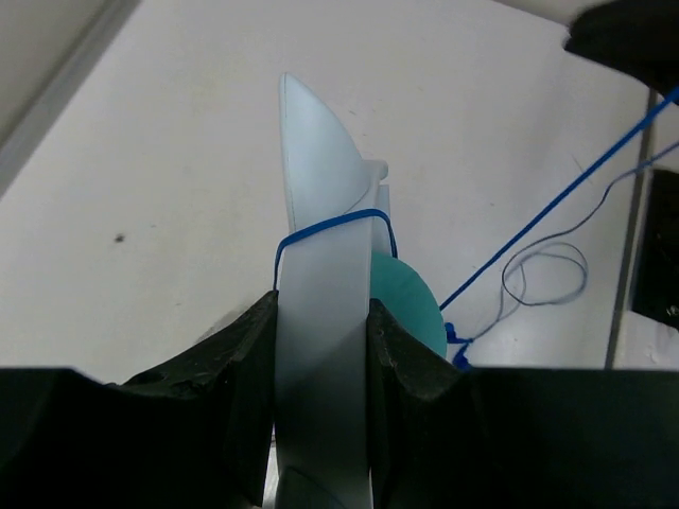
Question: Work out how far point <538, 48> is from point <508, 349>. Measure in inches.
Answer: 16.9 inches

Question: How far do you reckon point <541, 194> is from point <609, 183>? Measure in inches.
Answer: 3.8 inches

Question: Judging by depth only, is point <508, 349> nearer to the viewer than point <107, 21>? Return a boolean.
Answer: True

